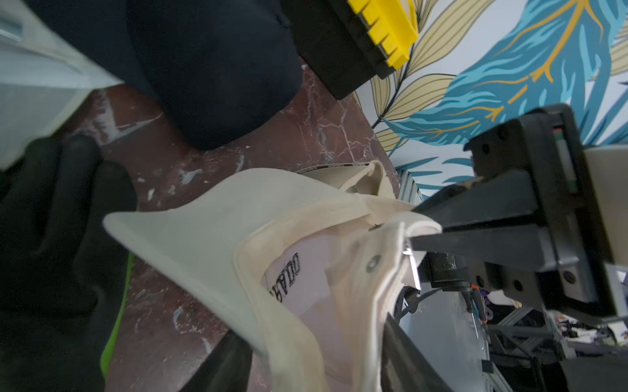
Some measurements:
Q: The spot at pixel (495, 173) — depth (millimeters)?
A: 129 millimetres.
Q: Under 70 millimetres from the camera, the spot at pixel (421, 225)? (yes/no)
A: No.
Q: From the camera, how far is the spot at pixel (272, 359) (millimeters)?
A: 71 millimetres.
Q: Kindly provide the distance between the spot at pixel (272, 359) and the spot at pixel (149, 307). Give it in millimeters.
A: 166 millimetres.
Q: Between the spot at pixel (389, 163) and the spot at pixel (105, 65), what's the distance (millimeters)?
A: 559 millimetres.
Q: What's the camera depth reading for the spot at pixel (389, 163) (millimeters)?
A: 595 millimetres.
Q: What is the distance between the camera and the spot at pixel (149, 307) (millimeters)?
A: 180 millimetres.
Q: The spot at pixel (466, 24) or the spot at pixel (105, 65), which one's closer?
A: The spot at pixel (105, 65).
